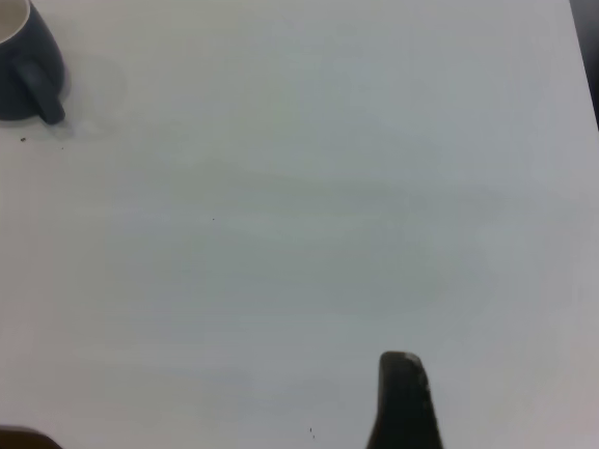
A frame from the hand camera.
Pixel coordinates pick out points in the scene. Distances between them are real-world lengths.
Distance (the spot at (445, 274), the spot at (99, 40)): 39.4 centimeters.
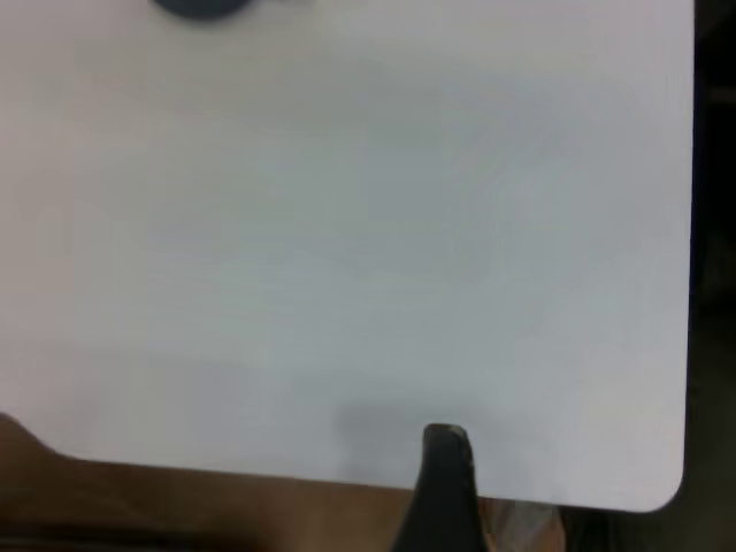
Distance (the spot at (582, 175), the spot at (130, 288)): 31.9 centimeters.
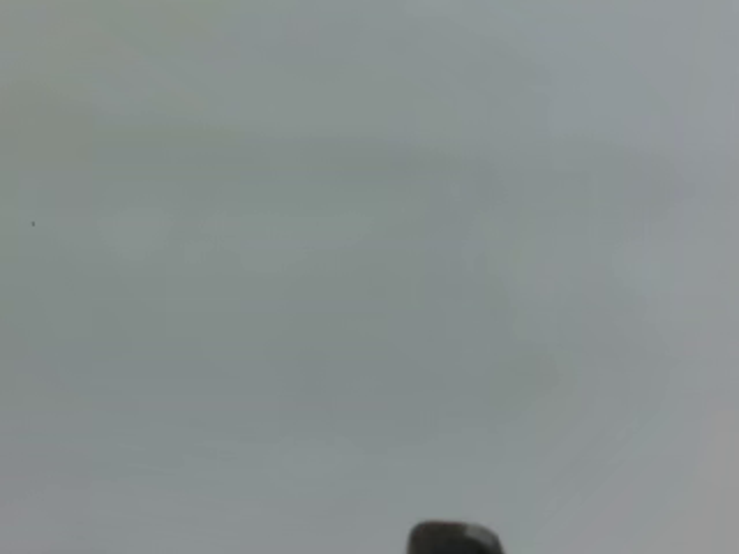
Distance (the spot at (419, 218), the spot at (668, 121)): 11.0 centimeters.
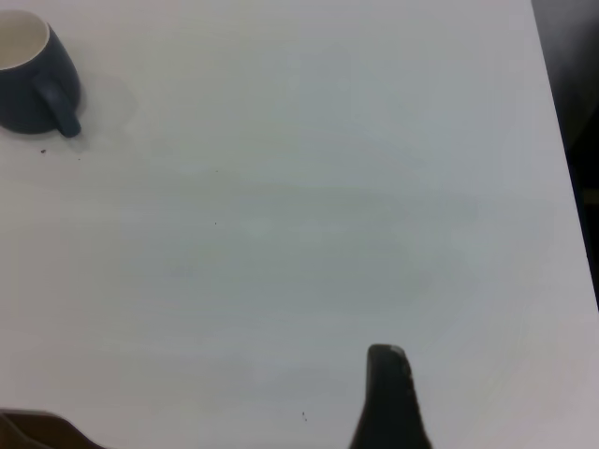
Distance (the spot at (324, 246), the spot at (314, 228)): 2.0 centimeters.
